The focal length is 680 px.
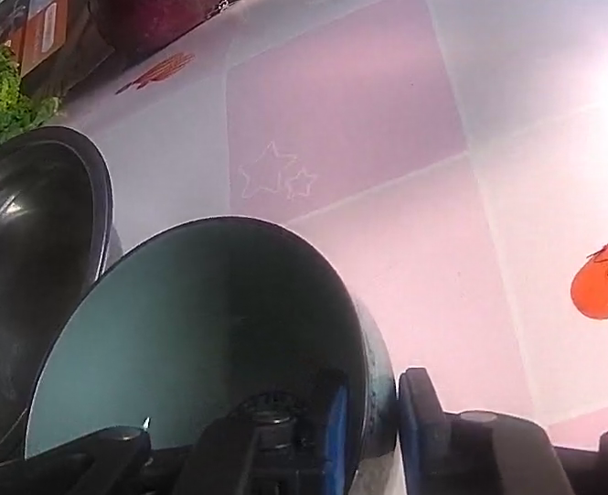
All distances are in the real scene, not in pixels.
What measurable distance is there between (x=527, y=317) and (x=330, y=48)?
0.513 feet

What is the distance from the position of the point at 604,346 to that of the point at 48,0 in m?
0.637

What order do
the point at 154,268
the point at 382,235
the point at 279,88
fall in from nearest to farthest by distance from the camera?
the point at 154,268
the point at 382,235
the point at 279,88

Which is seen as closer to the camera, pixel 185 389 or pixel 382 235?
pixel 185 389

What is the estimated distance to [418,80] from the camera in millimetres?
258

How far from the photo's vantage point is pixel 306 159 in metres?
0.268

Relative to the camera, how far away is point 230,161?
29.0 cm

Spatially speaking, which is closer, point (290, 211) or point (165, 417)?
point (165, 417)

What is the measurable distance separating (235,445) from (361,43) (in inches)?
8.90

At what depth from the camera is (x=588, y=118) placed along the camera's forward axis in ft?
0.694

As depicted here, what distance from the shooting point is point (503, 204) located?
8.39 inches

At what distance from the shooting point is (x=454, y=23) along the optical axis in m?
0.264

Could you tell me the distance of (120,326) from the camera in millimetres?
187

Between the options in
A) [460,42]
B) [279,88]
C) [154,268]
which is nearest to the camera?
[154,268]

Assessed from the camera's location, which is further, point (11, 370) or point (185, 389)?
point (11, 370)

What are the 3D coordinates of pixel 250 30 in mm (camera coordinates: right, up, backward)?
(-28, 110, -336)

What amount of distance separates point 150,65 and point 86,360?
25.8 centimetres

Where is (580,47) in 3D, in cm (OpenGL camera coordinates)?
(10.0, 7.3, -22.8)

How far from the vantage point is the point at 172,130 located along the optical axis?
0.319m

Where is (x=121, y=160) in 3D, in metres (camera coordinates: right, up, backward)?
(-0.091, 0.042, -0.329)

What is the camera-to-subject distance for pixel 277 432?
0.101 metres

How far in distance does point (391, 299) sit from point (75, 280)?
0.152 metres
